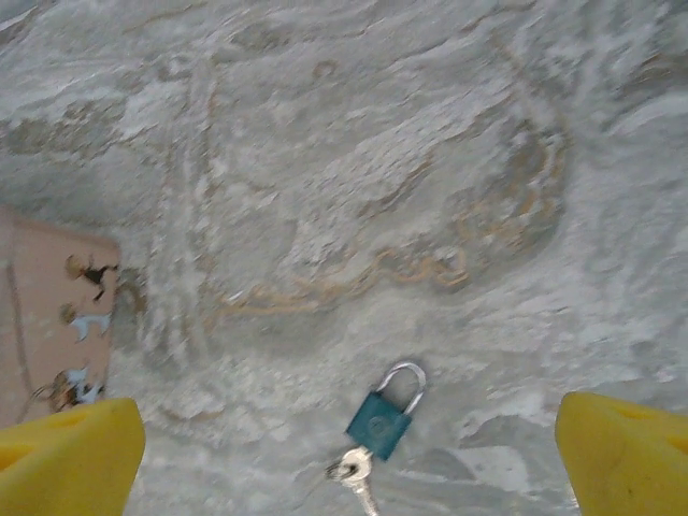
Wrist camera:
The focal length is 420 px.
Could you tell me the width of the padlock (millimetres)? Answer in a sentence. The padlock is approximately 24 millimetres in width.
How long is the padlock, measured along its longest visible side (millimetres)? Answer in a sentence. Judging from the image, the padlock is about 47 millimetres long.
